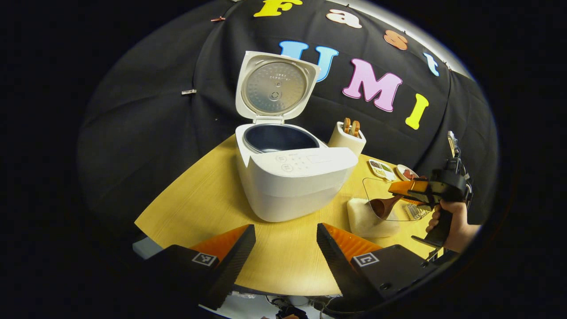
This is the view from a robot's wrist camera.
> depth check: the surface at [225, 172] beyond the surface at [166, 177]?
nope
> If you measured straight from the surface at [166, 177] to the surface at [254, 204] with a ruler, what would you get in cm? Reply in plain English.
The straight-line distance between the surface at [166, 177] and the surface at [254, 204] is 74.9 centimetres.
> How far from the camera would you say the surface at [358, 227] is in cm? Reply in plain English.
From the viewpoint of this photo, the surface at [358, 227] is 29.3 centimetres away.
